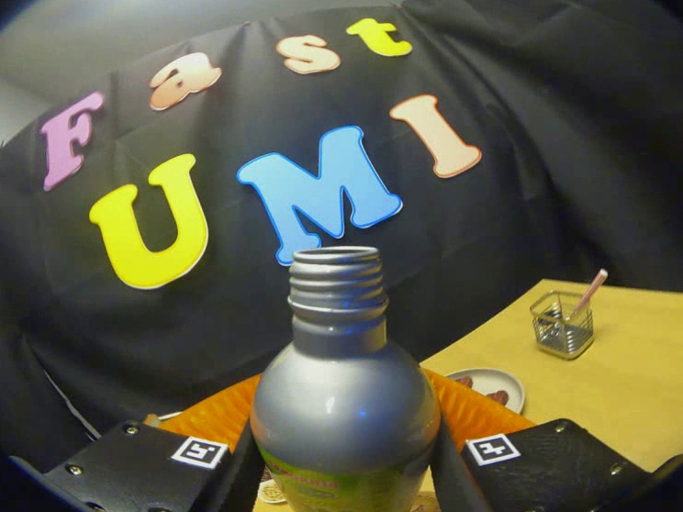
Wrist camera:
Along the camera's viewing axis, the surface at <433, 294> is 0.698m out.
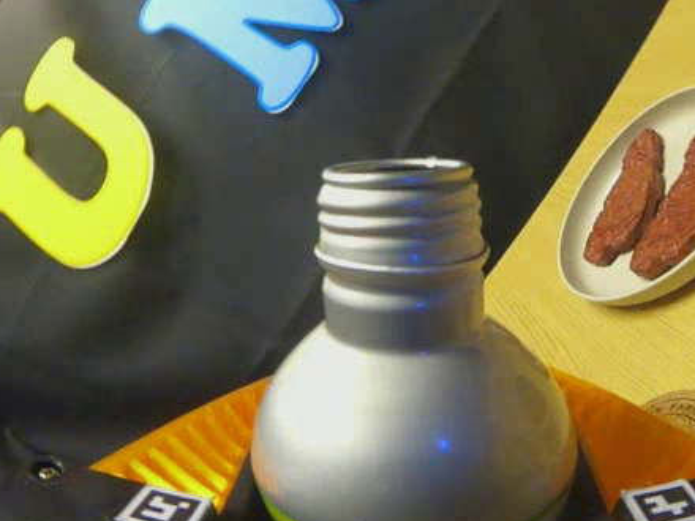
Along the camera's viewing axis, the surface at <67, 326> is 0.698m out.
